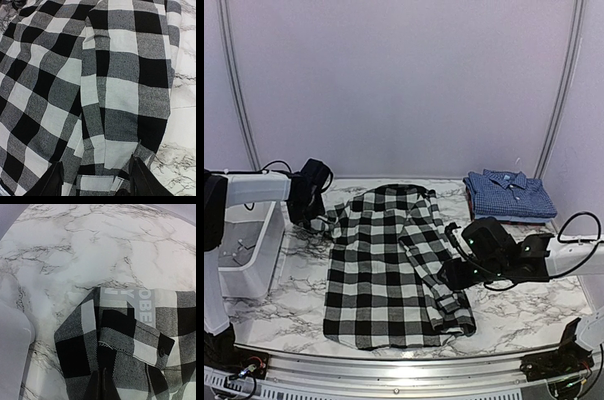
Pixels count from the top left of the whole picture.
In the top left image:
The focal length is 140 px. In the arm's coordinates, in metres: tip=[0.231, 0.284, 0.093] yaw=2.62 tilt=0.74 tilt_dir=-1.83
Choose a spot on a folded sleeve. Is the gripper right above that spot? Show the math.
Folded sleeve: at (127, 81)
Going straight down, the gripper lands at: (105, 154)
Gap right in the picture ~ 0.030 m
Gap up in the picture ~ 0.086 m
Picture right, in the arm's axes = (cos(yaw), sin(yaw)) = (cos(2.62), sin(2.62)) = (-0.867, 0.498)
Picture up, in the arm's axes = (-sin(yaw), cos(yaw)) = (-0.498, -0.867)
Move = gap right * picture right + gap up * picture up = 0.030 * (-0.867, 0.498) + 0.086 * (-0.498, -0.867) = (-0.069, -0.060) m
Goal = tip + move = (0.231, 0.284) + (-0.069, -0.060) = (0.162, 0.224) m
Length of the move = sqrt((-0.069)**2 + (-0.060)**2) = 0.091 m
Lined up (within 0.02 m)? 0.091 >= 0.02, so no
